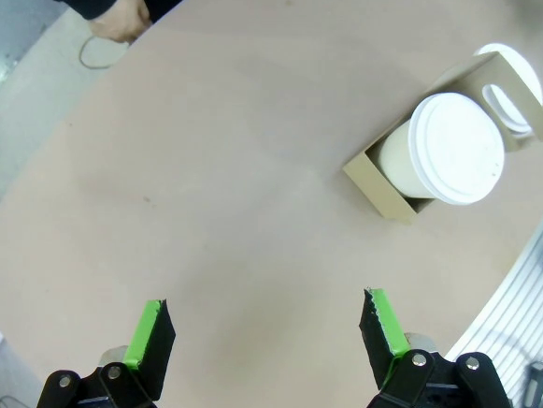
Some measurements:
1. which one is more distant the spot at pixel (222, 164) or the spot at pixel (505, 292)
The spot at pixel (505, 292).
2. Along the viewing direction, how far away is the spot at pixel (61, 241)?
0.382 m.
3. Estimate the camera's range to the spot at pixel (208, 169).
0.395 m.
4. What is the distance between the camera and the spot at pixel (52, 229)?
0.382 m.
